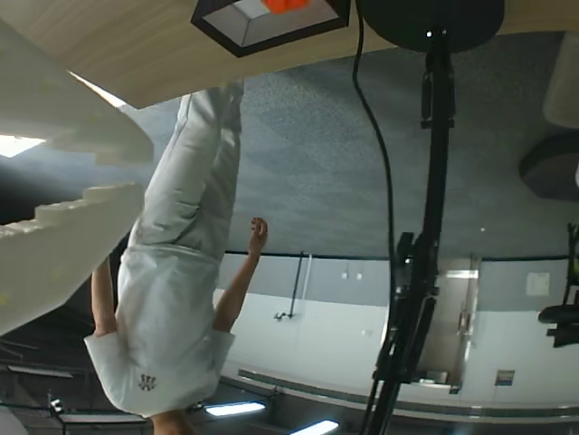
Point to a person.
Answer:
[182,273]

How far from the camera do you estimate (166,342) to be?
0.713 m
